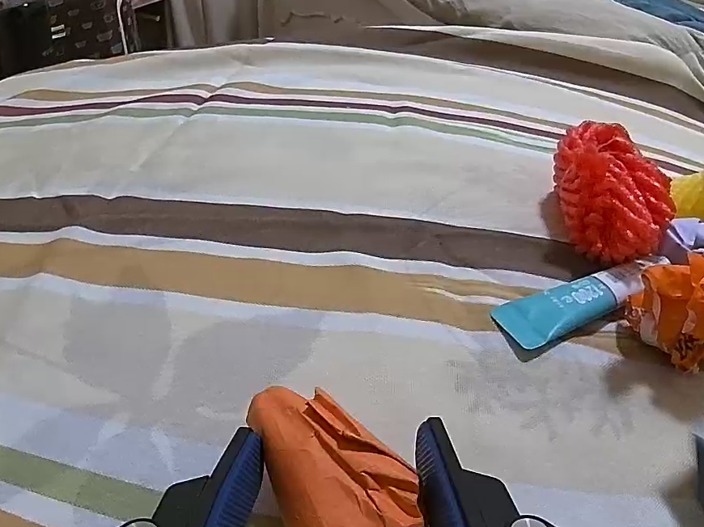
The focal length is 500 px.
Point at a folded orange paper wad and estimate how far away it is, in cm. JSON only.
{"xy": [343, 487], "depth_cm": 10.1}
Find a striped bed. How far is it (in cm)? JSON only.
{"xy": [104, 225], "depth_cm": 20.8}
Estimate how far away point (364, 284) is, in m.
0.184
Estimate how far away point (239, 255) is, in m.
0.194
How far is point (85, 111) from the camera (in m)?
0.299
